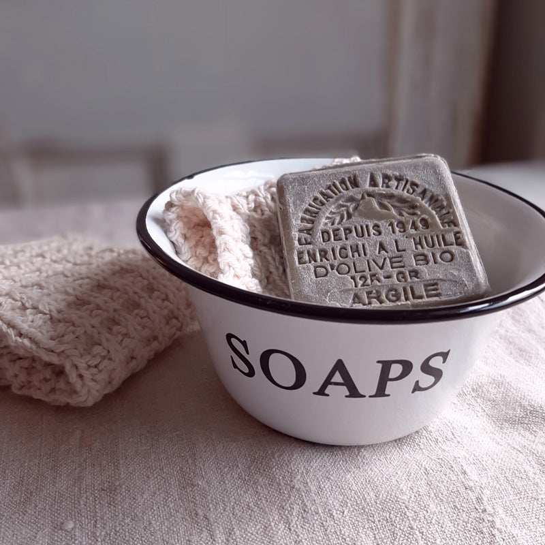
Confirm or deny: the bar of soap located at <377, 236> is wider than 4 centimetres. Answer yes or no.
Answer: Yes.
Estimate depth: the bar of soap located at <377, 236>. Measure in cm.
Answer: 31.7 centimetres.
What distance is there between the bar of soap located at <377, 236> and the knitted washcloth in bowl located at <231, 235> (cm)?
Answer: 5.2 centimetres.
